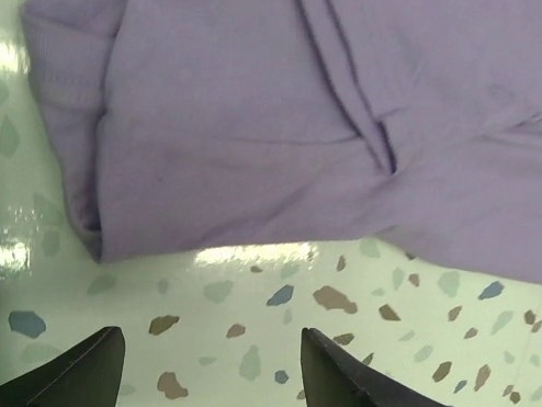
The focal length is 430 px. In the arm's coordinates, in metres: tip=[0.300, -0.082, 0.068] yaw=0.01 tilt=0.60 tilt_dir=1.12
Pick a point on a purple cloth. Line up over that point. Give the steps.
Purple cloth: at (216, 122)
Where the gripper would land: (179, 282)
Gap right in the picture ≈ 0.018 m
Gap up in the picture ≈ 0.072 m
Picture right, in the arm's axes = (cos(yaw), sin(yaw)) = (cos(0.01), sin(0.01)) = (1.000, 0.010)
Picture up, in the arm's axes = (-sin(yaw), cos(yaw)) = (-0.010, 1.000)
Move = gap right · picture right + gap up · picture up = 0.018 · (1.000, 0.010) + 0.072 · (-0.010, 1.000) = (0.017, 0.072) m
Goal = tip + move = (0.300, -0.082) + (0.017, 0.072) = (0.317, -0.010) m
Distance to move = √(0.017² + 0.072²) = 0.074 m
Already lined up (within 0.02 m)? 0.074 ≥ 0.02, so no
